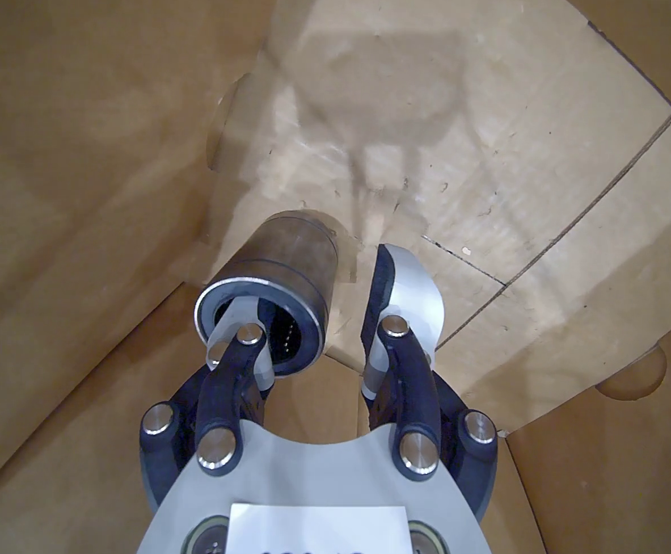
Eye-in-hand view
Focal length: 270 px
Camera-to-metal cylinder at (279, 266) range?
0.101 m.

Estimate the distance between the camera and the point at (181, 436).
0.068 m.

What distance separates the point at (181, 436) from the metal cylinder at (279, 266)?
0.058 m.

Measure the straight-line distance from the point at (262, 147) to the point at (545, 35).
0.132 m.

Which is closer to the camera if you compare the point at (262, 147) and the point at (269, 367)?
The point at (269, 367).

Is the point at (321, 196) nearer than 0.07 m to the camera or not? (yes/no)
No.

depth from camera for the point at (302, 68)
0.114 m.

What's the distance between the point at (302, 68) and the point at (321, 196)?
0.058 m.

